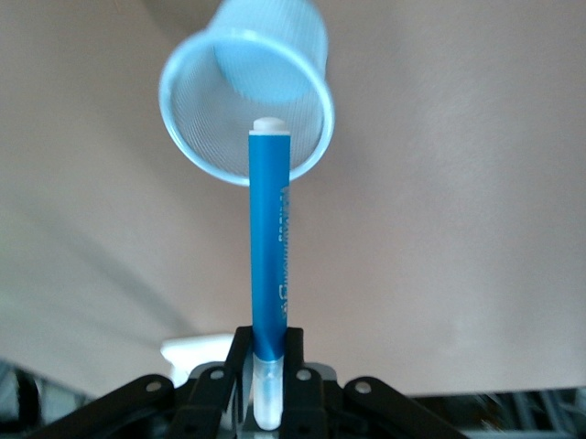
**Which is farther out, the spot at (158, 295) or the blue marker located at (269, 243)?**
That would be the spot at (158, 295).

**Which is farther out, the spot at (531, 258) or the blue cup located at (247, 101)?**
That would be the spot at (531, 258).

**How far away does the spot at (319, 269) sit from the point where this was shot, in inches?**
The camera is 16.9 in from the spot at (319, 269).

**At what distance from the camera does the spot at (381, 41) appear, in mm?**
It's roughly 236 mm from the lens.

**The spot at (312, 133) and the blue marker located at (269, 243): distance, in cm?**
Roughly 9.2 cm.

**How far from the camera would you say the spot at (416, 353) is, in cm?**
Looks like 58.5 cm.

